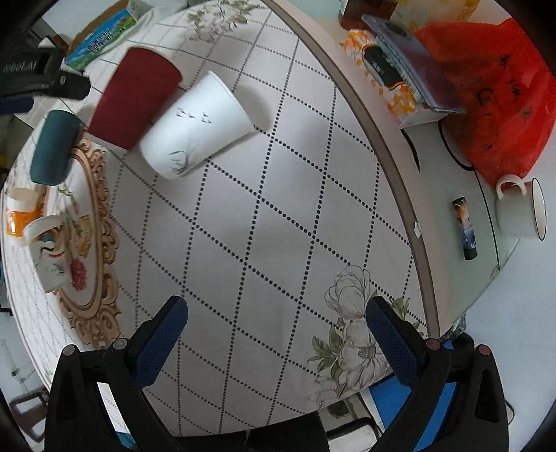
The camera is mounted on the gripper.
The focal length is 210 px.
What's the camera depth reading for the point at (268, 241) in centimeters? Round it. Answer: 20 cm
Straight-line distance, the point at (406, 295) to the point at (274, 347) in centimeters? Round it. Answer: 15 cm
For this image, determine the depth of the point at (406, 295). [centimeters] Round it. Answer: 20 cm
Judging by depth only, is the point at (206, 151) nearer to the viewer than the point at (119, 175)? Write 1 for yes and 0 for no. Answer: 1
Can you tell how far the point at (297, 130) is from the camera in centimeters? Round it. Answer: 20 cm
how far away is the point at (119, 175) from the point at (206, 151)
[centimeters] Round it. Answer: 13 cm
